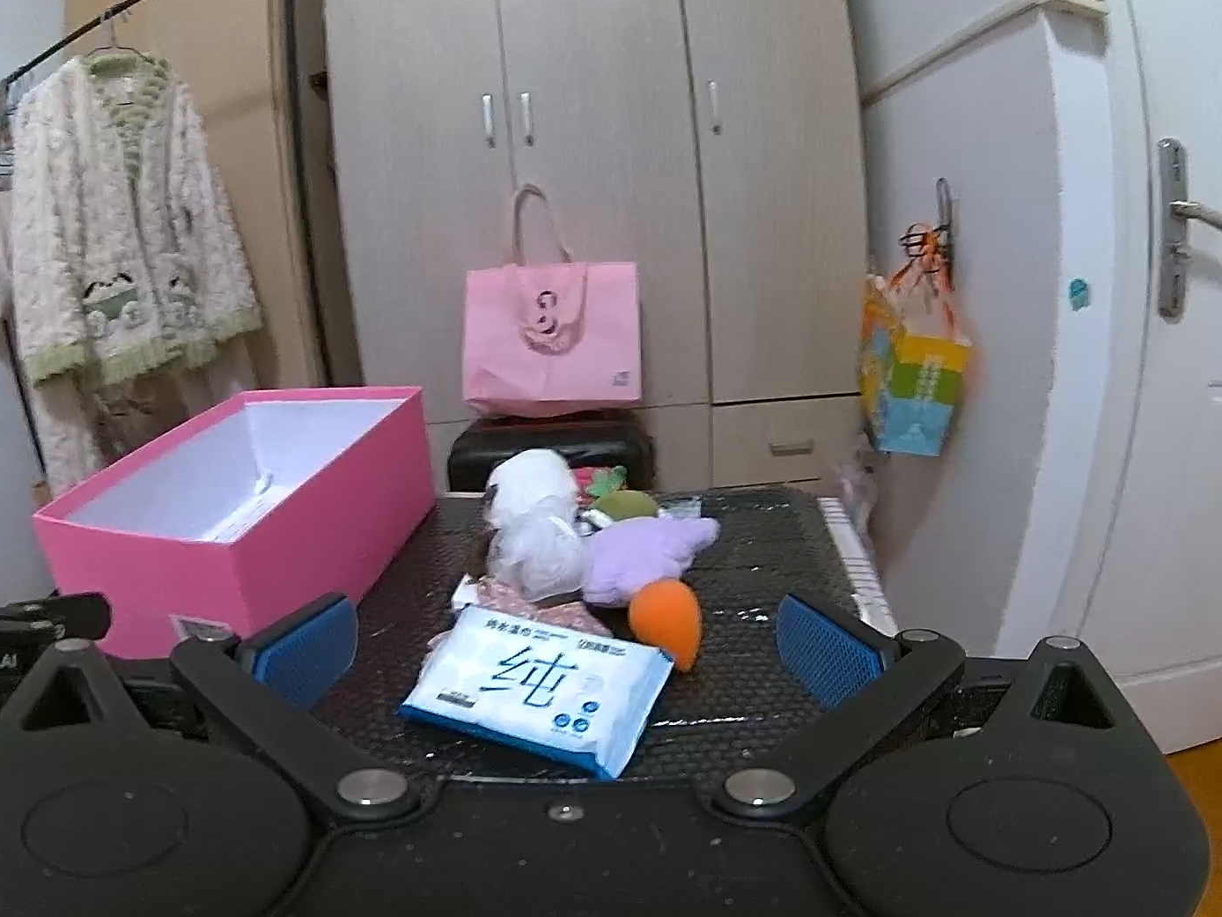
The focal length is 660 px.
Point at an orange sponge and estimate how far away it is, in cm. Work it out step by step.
Position in the image: (667, 619)
Opposite edges: (637, 592), (700, 641)
Size in pixels = sqrt((700 - 637)^2 + (641 - 592)^2) = 80 px
Physical size ≈ 4.5 cm
Depth = focal length * physical size / size in pixels = 660 * 4.5 / 80 = 37.1 cm
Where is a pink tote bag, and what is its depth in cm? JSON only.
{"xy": [553, 333], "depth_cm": 114.7}
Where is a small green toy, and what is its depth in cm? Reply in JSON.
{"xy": [623, 505], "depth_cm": 49.3}
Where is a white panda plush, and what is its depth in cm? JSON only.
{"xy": [531, 491], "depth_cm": 47.1}
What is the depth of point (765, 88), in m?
1.089
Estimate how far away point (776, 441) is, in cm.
133.7
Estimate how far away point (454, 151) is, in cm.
114.9
